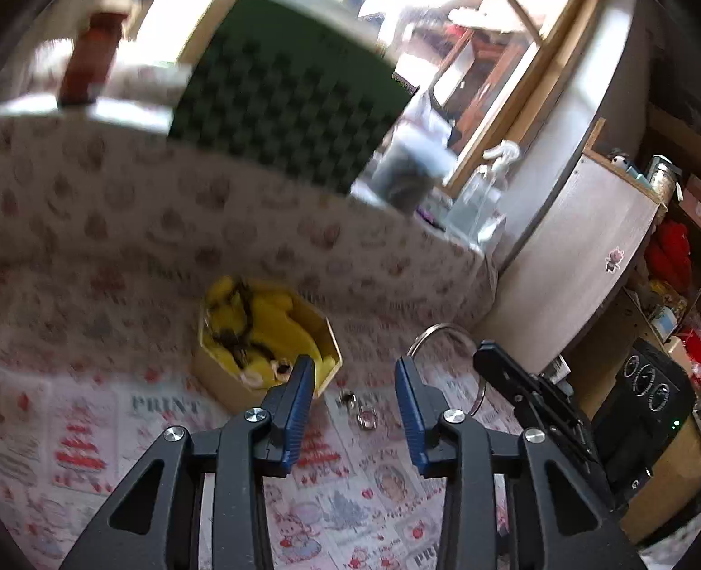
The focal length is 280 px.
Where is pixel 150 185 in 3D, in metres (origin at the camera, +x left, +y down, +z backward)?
(0.178, -0.090, -0.189)

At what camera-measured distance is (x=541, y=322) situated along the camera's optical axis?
43.4cm

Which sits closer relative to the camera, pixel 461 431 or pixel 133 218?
pixel 461 431

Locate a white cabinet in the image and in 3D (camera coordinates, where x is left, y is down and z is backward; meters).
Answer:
(581, 260), at (-0.424, -0.047, -0.379)

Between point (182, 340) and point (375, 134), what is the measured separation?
24.5cm

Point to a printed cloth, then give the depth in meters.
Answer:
(129, 419), 0.122 meters

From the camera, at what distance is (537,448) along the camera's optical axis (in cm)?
5.5

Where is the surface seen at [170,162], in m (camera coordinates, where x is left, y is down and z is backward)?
(0.154, -0.106, -0.186)

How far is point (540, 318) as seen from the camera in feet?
1.431

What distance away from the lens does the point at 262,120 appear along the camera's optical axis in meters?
0.178

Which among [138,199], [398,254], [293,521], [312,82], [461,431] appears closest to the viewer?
[461,431]

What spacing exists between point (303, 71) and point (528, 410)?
0.272 m

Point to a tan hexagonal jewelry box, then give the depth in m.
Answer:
(264, 346), 0.236 m

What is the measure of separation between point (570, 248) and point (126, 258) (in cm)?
67.1

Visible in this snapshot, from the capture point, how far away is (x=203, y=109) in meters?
0.153

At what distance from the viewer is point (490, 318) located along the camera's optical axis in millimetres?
521

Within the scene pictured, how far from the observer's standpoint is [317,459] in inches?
7.24

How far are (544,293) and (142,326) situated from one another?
60.0 centimetres

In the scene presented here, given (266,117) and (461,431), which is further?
(266,117)

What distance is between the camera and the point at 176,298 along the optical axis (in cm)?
23.1
